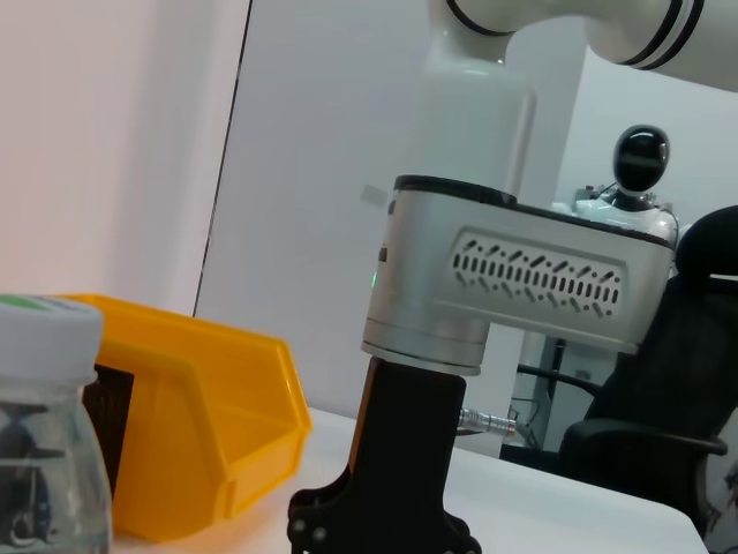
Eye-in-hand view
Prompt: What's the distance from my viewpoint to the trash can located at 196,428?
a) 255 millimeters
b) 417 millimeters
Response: b

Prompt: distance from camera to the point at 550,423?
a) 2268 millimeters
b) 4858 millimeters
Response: a

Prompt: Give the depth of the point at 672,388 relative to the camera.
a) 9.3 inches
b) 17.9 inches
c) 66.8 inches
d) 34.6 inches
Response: c

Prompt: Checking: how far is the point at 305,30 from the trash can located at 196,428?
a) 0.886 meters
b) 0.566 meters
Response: b

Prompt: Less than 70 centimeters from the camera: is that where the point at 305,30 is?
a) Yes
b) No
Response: b

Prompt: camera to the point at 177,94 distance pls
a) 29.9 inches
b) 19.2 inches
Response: a

